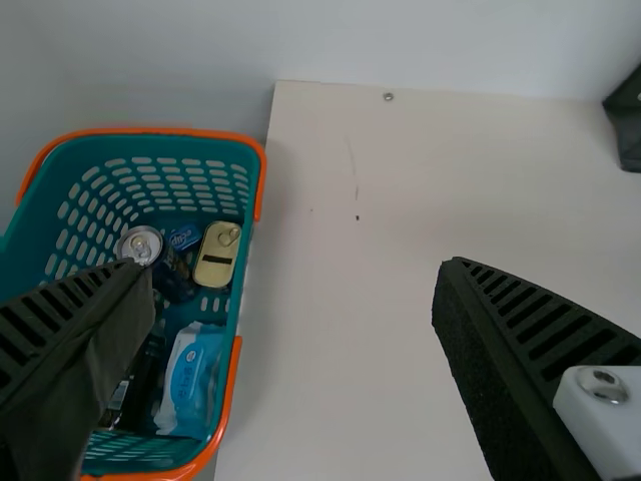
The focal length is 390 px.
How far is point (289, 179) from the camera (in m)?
0.511
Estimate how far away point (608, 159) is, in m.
0.532
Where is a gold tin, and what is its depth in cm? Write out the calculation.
Position in the image: (218, 254)
Endpoints: (210, 286), (222, 221)
Apparent span = sqrt((222 - 210)^2 + (286 - 221)^2) = 66 px
Actual span ≈ 9.9 cm
Depth = focal length * actual span / apparent span = 390 * 9.9 / 66 = 58.5 cm
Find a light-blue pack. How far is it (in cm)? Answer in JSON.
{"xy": [191, 383], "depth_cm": 47.1}
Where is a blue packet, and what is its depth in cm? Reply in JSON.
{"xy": [185, 236], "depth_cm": 60.0}
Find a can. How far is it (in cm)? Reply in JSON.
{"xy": [172, 279], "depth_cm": 50.6}
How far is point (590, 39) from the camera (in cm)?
49.3
